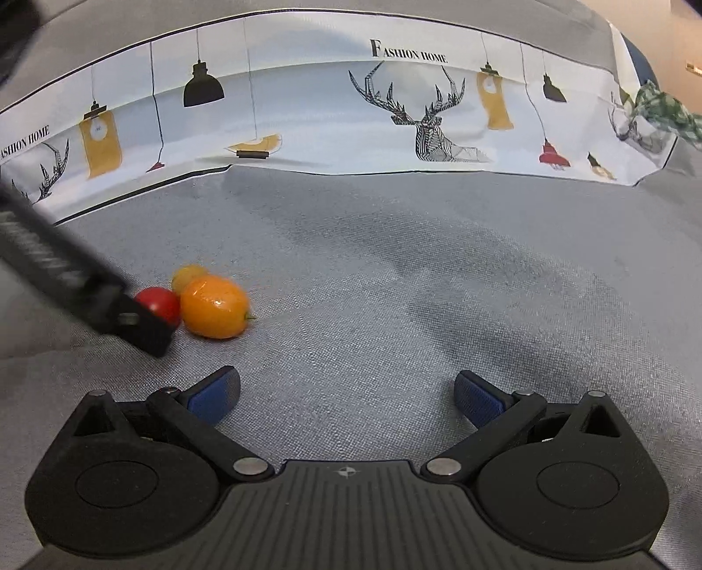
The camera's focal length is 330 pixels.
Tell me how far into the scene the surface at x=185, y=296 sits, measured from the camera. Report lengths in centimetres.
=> 15.7 centimetres
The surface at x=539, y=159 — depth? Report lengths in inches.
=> 17.1 inches
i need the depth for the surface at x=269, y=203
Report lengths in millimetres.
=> 265 millimetres
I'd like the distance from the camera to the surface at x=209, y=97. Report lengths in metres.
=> 0.346 metres
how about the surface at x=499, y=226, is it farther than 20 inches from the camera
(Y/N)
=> N
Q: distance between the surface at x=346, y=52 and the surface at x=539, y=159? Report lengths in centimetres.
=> 34.1 centimetres
